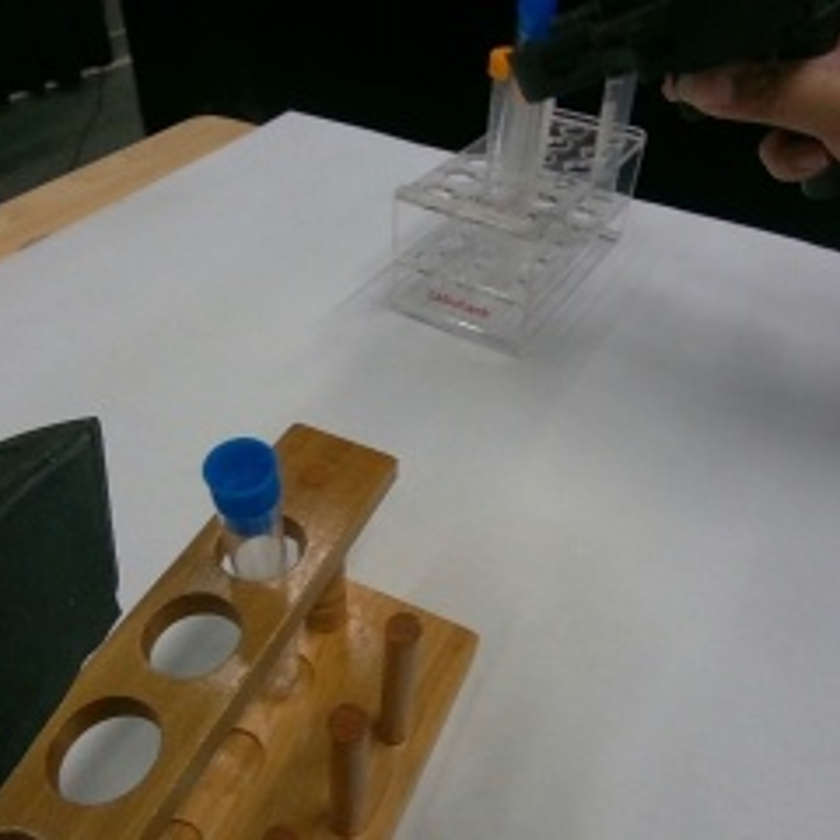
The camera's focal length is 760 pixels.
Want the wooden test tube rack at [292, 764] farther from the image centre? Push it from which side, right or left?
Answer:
Right
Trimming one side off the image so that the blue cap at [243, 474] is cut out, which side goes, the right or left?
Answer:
Left
